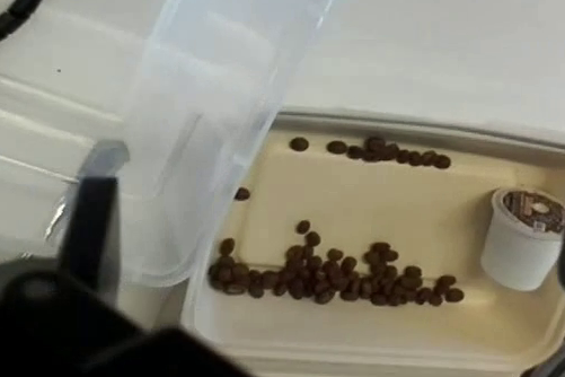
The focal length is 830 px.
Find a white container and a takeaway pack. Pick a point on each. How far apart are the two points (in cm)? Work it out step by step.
White container: at (517, 254), depth ~ 49.5 cm
Takeaway pack: at (370, 341), depth ~ 52.3 cm
Difference across the image ~ 10.1 cm
Depth difference = 52.3 - 49.5 = 2.8 cm
Straight-line distance = sqrt(difference across the image**2 + depth difference**2) = sqrt(10.1**2 + 2.8**2) = 10.5 cm
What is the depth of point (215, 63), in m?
0.438
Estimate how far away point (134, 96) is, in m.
0.437
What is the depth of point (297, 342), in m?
0.514
